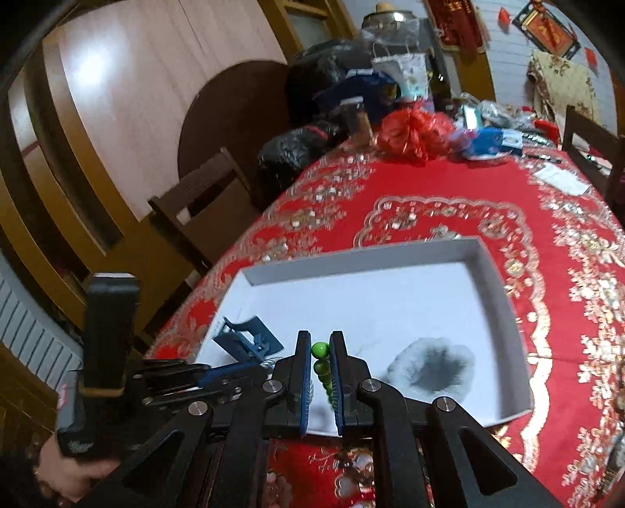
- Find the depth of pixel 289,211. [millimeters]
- 523 millimeters.
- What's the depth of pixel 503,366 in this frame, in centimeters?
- 16 centimeters.
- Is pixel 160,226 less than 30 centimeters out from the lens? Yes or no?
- No.
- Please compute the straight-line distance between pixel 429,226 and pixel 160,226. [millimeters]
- 767 millimeters.
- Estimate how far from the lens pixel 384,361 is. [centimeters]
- 22 centimeters.
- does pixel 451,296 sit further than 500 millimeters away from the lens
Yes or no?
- No.
